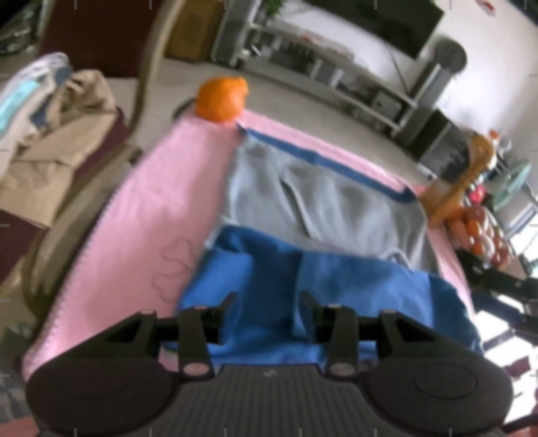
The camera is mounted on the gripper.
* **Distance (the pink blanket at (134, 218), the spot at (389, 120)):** 93.5 inches
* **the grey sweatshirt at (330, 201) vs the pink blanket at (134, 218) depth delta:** 5.6 inches
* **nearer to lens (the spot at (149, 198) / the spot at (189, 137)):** the spot at (149, 198)
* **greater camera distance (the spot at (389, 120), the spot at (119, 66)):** the spot at (389, 120)
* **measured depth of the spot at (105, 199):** 10.6 inches
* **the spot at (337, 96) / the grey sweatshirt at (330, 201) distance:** 82.9 inches
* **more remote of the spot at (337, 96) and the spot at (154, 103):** the spot at (337, 96)
